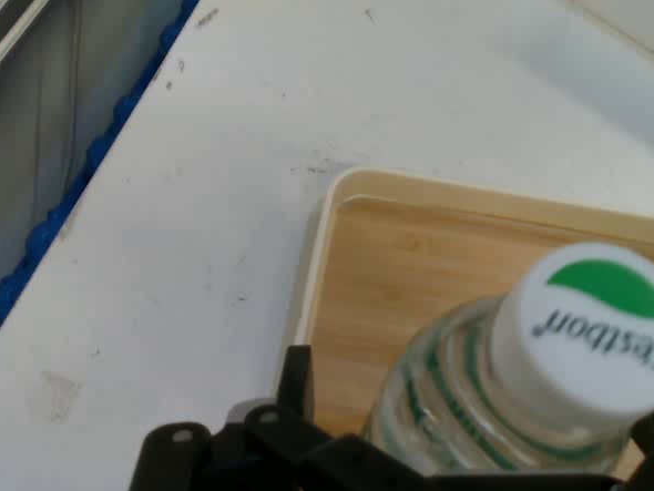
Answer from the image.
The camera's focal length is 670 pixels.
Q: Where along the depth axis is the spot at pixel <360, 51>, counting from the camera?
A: 41 cm.
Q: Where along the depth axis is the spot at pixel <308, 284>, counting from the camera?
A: 31 cm.
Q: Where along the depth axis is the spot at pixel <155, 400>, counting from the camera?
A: 30 cm.
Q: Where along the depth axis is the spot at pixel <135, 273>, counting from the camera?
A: 33 cm.
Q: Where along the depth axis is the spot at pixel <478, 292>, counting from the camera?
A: 33 cm.
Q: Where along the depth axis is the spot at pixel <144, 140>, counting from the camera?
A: 37 cm.
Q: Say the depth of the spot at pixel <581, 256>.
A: 13 cm.
